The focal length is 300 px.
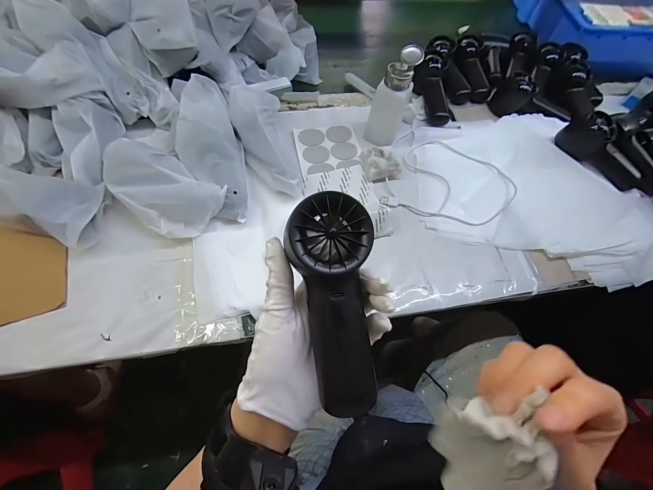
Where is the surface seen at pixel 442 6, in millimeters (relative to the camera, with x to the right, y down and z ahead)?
(399, -817, 1034)

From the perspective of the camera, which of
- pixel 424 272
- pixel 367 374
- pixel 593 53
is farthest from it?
pixel 593 53

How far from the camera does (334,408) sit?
0.671 feet

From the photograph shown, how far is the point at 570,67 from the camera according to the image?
24.80 inches

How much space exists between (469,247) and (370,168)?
7.88 inches

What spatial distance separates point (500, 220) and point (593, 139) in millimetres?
231

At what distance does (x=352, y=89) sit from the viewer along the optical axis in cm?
65.2

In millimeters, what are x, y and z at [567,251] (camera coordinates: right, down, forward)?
(369, 10, 460)

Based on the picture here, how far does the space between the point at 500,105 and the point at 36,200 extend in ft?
2.59

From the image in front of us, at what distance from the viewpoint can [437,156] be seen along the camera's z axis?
0.55 meters

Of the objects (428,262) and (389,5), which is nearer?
(428,262)

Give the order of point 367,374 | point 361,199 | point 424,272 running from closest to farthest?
point 367,374
point 424,272
point 361,199

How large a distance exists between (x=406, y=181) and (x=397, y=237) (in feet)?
0.37

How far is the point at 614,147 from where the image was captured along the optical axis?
517 millimetres

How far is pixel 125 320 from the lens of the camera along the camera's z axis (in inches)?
14.91

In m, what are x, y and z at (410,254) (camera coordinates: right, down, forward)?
(0.126, 0.014, 0.448)

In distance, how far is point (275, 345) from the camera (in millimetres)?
203

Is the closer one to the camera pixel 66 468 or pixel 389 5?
pixel 66 468

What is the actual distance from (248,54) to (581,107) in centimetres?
67.4

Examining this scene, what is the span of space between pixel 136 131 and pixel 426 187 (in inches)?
19.97

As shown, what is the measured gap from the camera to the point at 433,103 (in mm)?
595

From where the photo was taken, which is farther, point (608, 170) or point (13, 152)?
point (608, 170)

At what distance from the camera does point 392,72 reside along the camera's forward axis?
46.6cm
